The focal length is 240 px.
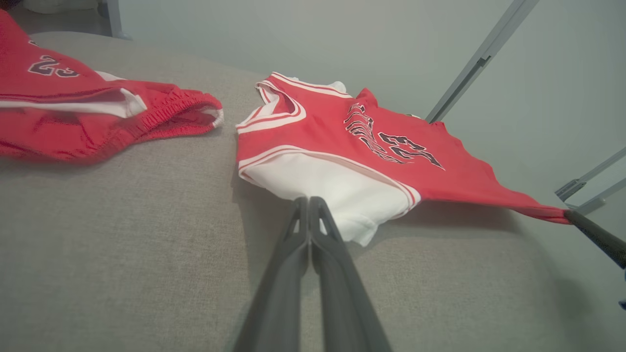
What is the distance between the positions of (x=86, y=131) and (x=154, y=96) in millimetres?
74

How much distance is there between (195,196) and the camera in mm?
210

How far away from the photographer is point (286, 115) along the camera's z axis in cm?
29.9

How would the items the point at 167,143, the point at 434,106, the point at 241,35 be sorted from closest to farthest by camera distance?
the point at 167,143
the point at 241,35
the point at 434,106

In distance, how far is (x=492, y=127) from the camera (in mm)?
914

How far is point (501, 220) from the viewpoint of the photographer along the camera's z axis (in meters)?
0.348

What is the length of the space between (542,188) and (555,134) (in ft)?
2.236

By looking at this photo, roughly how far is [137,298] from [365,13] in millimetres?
750

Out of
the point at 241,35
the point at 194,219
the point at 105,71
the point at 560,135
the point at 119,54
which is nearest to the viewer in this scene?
the point at 194,219

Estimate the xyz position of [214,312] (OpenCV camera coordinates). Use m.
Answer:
(-0.070, 0.087, 0.167)

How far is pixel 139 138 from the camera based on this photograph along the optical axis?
0.221m

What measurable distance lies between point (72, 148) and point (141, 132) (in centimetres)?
5.6

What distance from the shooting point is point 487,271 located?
276 millimetres

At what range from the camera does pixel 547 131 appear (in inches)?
36.75

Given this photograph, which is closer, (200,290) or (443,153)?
(200,290)

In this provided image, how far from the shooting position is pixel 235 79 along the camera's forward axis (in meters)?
0.373

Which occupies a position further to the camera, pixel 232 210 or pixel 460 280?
pixel 460 280

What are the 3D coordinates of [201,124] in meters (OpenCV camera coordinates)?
(-0.120, -0.068, 0.254)

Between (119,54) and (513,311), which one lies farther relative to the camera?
(119,54)

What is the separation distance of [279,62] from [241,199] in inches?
24.00

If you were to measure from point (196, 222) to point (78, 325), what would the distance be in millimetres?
94

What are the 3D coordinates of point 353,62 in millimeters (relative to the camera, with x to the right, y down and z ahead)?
(119, -374, 712)

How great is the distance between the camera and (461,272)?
26.1cm
